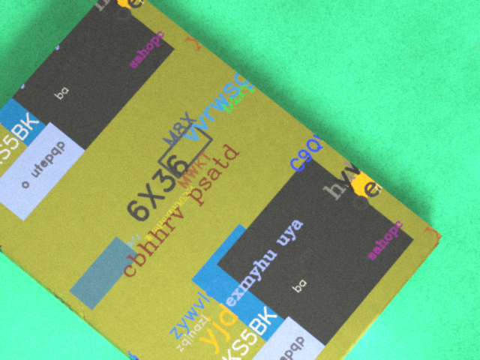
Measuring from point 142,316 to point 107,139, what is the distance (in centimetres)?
9.9

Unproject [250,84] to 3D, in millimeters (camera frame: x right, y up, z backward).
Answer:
(6, 52, -1171)

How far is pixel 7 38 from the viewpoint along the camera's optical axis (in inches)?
47.10

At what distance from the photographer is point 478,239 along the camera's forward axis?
1.167 meters

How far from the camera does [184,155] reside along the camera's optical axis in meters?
1.161

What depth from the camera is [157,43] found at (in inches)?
46.34

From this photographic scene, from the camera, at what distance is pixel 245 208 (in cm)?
115.3

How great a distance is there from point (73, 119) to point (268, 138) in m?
0.106

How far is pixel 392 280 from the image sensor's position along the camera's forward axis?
1.143 meters

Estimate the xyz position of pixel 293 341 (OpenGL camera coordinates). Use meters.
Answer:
(0.028, -0.085, -1.135)

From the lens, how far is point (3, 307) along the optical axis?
1.158 m

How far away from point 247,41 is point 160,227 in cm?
12.1

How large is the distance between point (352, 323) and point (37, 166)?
189 millimetres

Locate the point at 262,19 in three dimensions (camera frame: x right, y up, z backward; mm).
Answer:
(13, 89, -1199)

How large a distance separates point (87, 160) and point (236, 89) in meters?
0.090

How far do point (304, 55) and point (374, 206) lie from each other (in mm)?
99

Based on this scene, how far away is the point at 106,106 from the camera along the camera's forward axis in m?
1.168

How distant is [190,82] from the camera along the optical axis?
1171mm
